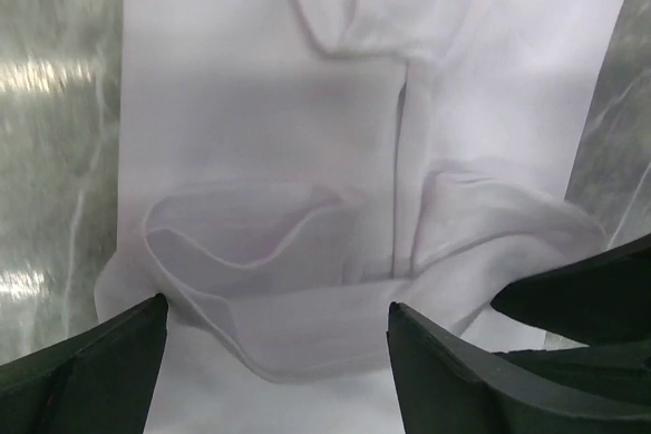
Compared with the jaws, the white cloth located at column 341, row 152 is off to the right.
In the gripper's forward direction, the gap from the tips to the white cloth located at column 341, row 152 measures 7.2 cm.
